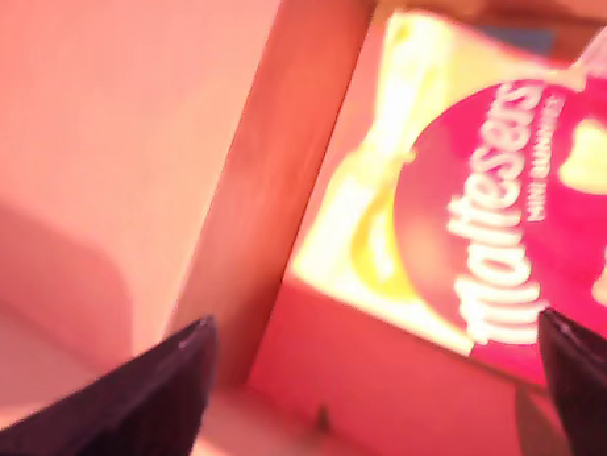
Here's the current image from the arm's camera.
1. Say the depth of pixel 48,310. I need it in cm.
Approximately 25.6 cm.
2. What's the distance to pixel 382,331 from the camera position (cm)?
Approximately 24.3 cm.
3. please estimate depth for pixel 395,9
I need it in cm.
Approximately 26.0 cm.
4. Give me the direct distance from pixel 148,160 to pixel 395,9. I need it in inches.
Approximately 4.9 in.
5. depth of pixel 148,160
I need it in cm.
Approximately 24.1 cm.
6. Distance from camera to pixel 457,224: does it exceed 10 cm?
Yes.
